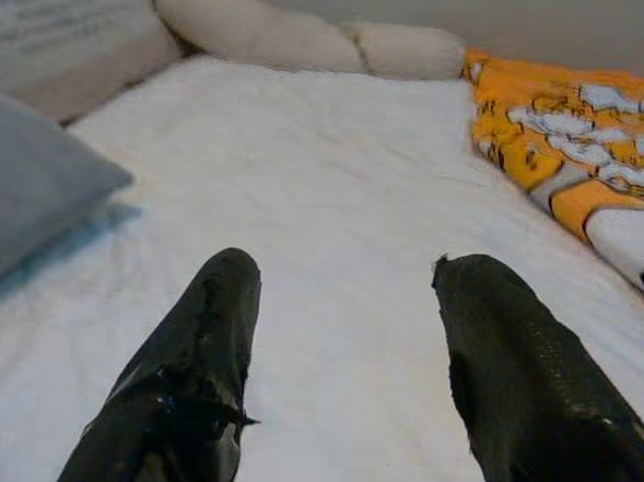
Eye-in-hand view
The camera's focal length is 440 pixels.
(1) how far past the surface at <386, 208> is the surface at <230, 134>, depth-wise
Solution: The depth offset of the surface at <230, 134> relative to the surface at <386, 208> is 13.3 centimeters.
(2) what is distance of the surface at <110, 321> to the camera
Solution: From the viewpoint of this photo, the surface at <110, 321> is 34.9 centimeters away.
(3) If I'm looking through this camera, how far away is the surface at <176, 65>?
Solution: The surface at <176, 65> lies at roughly 94.7 centimeters from the camera.
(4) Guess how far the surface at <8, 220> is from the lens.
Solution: The range from the camera to the surface at <8, 220> is 33.9 centimeters.
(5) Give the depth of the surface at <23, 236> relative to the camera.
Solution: In camera coordinates, the surface at <23, 236> has a depth of 36.1 centimeters.
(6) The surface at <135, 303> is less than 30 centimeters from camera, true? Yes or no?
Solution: no
